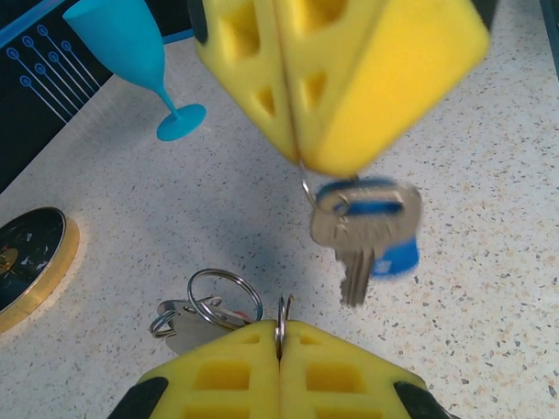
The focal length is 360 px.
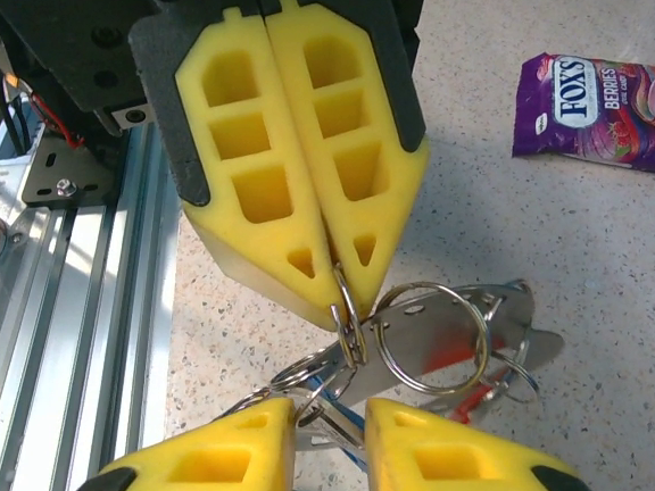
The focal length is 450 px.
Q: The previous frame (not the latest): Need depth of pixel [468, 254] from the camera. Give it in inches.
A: Roughly 9.1 inches
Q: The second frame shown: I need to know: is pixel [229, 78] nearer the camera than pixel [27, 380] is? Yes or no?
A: Yes
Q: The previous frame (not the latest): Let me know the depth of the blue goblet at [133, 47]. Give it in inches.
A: Roughly 14.6 inches
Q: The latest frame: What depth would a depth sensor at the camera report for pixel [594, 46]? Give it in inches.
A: Roughly 18.5 inches
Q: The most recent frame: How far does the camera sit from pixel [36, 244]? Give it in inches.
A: Roughly 12.4 inches
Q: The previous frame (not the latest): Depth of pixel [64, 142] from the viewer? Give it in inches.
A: Roughly 22.9 inches
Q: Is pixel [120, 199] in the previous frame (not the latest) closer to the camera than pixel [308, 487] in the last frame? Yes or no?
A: No
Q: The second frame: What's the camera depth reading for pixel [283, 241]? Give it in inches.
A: Roughly 3.4 inches
